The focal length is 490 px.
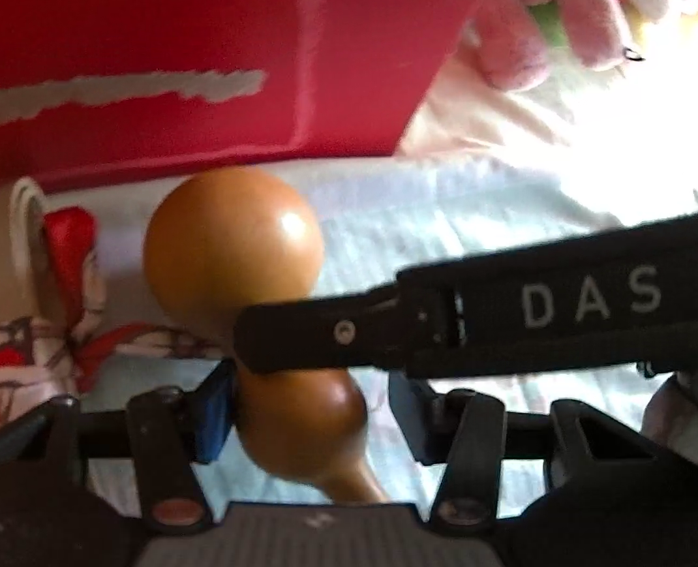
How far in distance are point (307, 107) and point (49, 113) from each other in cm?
8.9

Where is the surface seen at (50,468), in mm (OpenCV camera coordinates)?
(-46, 30, 62)

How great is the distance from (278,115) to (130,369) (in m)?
0.104

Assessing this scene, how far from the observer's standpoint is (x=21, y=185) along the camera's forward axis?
0.136 m

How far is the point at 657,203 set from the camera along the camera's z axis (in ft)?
0.815

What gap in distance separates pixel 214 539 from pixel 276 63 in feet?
0.429

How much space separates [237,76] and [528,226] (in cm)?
14.7

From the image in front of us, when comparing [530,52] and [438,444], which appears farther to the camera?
[530,52]

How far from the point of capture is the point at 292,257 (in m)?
0.122

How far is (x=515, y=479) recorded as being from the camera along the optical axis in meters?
0.171

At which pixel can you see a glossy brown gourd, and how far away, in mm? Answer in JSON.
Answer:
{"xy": [235, 242], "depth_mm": 113}

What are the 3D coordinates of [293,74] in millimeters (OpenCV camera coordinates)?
(-17, -67, 145)

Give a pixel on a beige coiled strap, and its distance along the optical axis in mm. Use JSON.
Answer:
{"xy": [8, 242], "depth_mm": 125}

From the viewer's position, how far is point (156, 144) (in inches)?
6.27

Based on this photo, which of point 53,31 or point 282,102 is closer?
point 53,31

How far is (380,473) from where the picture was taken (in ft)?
0.541

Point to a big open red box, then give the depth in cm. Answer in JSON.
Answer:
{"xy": [152, 28], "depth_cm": 10.9}

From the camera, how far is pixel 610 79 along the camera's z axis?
11.05 inches

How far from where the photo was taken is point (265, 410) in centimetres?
11.3

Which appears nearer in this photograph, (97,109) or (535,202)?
(97,109)

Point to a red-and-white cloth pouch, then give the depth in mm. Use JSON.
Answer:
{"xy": [47, 340], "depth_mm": 127}
